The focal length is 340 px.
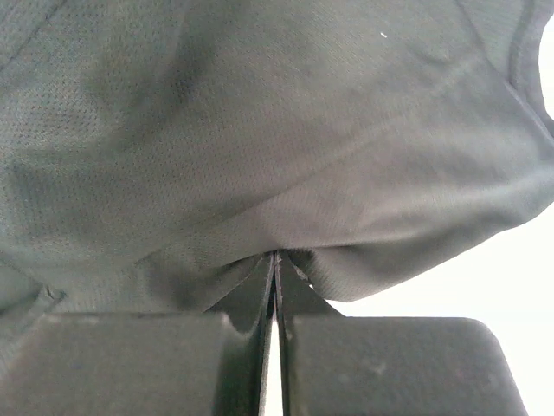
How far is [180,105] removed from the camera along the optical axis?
0.110 meters

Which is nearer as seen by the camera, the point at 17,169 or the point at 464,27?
the point at 17,169

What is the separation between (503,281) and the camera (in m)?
0.208

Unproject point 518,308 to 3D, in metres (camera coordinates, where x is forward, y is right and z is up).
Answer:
(0.228, 0.163, -0.065)

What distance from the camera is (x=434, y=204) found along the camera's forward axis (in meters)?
0.153

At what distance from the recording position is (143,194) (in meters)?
0.113

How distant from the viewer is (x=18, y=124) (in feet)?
0.294

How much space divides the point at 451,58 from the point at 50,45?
0.140 metres

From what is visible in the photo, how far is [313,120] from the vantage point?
0.121m

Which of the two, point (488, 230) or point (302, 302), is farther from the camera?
point (488, 230)

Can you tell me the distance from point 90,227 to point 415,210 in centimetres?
12.9

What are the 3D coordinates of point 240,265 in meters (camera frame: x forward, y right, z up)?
(0.138, -0.015, -0.022)

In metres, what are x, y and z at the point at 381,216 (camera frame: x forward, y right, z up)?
(0.146, 0.045, -0.002)

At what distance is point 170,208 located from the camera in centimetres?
11.7

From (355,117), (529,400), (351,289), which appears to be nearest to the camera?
(355,117)

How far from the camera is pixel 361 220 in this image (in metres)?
0.142

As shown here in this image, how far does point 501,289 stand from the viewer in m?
0.211

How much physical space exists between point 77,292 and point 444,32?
0.561 feet

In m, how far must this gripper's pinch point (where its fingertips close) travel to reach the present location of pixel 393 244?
0.056

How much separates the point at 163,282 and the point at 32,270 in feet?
0.143

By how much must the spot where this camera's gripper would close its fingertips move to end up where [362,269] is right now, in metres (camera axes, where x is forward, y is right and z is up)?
(0.002, 0.039, -0.007)

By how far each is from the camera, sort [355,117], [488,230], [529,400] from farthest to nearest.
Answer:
[529,400]
[488,230]
[355,117]

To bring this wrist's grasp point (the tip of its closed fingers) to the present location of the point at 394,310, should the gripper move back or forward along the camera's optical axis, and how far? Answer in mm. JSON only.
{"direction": "forward", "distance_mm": 45}

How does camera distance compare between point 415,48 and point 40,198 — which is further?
point 415,48

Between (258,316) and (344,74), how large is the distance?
0.293 feet

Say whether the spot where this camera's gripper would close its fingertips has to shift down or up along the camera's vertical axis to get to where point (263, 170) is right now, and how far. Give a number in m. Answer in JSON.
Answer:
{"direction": "up", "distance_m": 0.034}

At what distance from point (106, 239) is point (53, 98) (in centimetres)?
4.6
